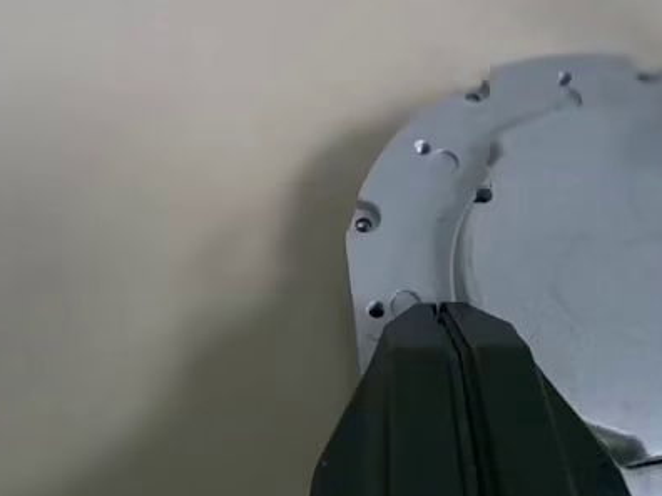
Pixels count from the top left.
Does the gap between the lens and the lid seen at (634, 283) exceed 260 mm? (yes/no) no
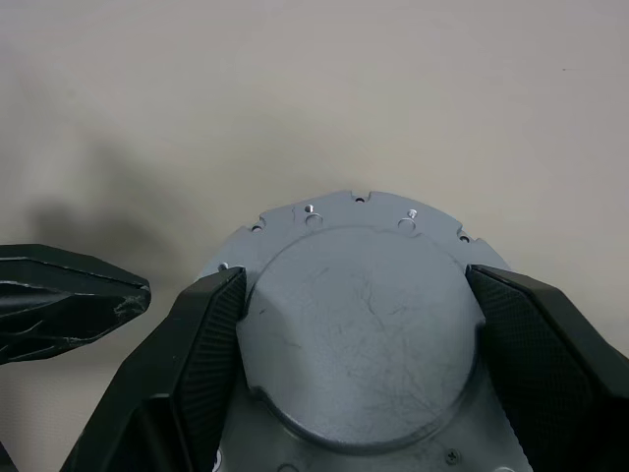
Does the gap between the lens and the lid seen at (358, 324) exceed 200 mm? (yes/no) no
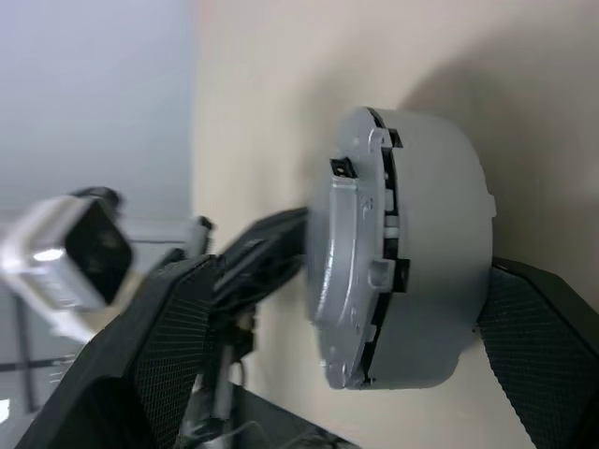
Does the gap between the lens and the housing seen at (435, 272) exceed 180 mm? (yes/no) no
